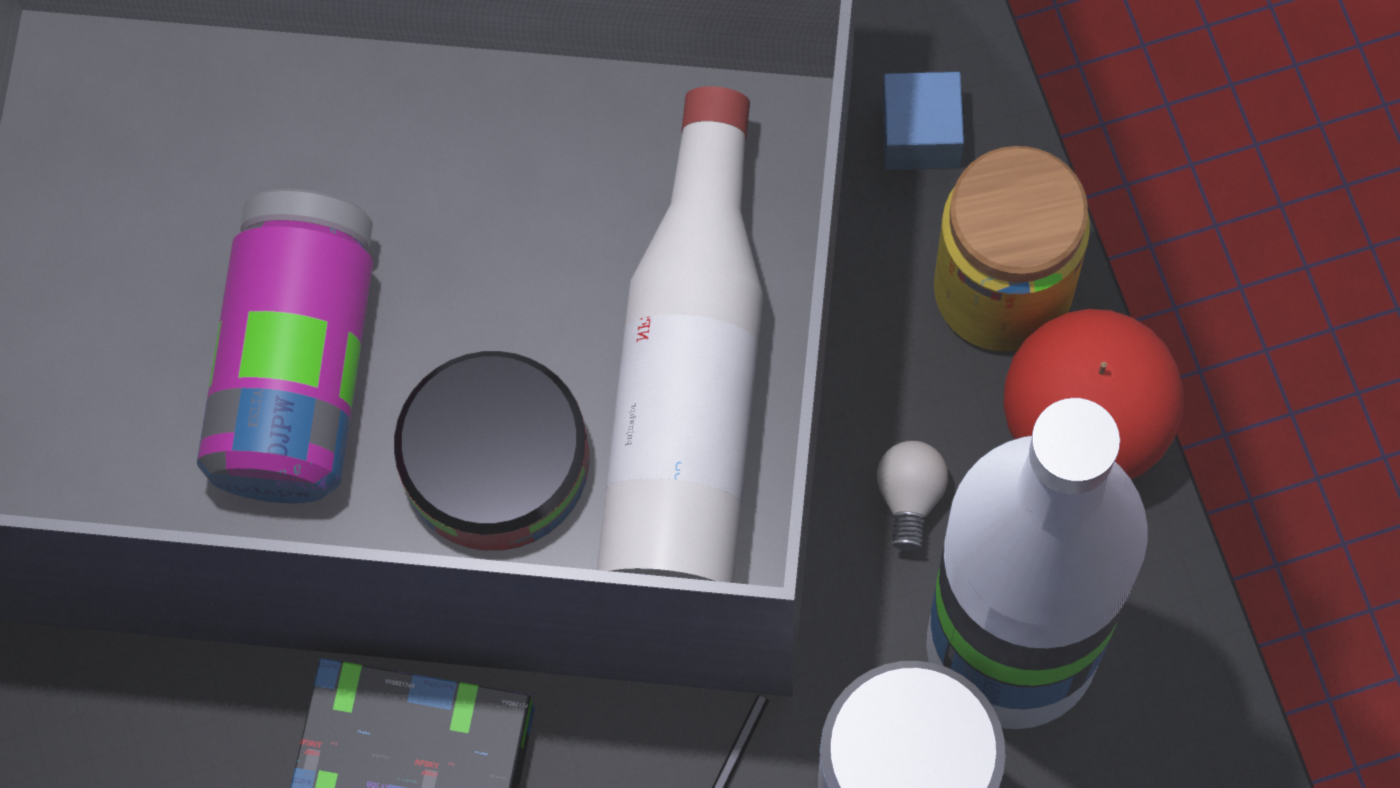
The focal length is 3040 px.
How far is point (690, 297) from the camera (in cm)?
133.0
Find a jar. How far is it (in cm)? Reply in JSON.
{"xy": [287, 347], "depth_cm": 132.4}
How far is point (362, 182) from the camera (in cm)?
141.6
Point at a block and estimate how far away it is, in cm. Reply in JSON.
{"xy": [922, 120], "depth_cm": 138.9}
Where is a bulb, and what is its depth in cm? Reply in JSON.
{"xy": [911, 488], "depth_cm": 133.6}
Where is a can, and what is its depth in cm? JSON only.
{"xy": [492, 450], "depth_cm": 133.6}
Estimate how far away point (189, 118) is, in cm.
142.8
